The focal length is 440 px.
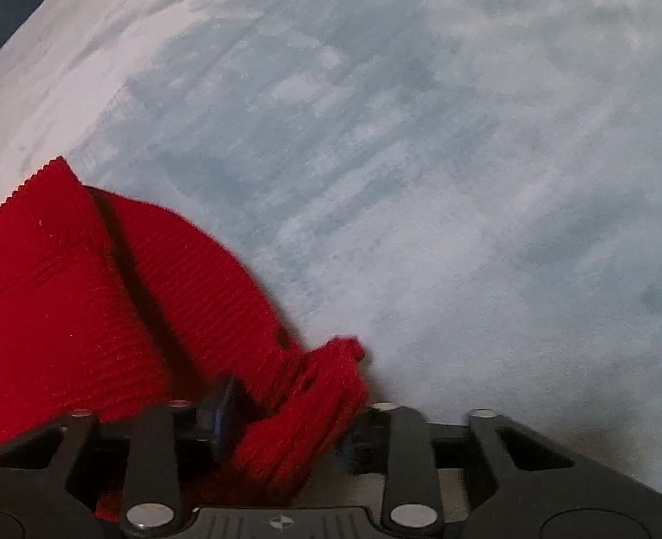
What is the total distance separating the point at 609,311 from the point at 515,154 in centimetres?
7.9

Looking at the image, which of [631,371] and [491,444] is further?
[631,371]

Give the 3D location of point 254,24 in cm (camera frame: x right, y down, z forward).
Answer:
(-5.5, -19.0, 30.9)

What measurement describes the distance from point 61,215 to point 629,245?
10.56 inches

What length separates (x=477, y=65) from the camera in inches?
8.19

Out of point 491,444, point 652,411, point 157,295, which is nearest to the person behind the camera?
point 491,444

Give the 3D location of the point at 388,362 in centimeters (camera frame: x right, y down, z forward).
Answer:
(2.3, 3.6, 17.2)

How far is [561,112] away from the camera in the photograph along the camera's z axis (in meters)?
0.180

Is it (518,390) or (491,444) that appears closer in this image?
(491,444)

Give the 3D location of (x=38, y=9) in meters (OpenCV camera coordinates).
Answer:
(-0.752, -0.707, 0.859)

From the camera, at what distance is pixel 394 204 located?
0.200m

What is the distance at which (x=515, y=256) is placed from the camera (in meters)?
0.167

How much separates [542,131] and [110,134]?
13.05 inches

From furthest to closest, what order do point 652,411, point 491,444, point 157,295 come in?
point 157,295 > point 652,411 > point 491,444

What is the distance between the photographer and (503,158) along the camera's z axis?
185 millimetres

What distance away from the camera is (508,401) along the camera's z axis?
0.148 m

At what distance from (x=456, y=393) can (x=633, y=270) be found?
3.31 inches

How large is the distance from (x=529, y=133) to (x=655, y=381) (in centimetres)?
11.8

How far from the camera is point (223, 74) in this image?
0.981ft

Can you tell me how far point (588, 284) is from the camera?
151mm

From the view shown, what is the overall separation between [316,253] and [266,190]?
5.4cm

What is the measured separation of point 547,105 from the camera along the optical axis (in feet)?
0.603
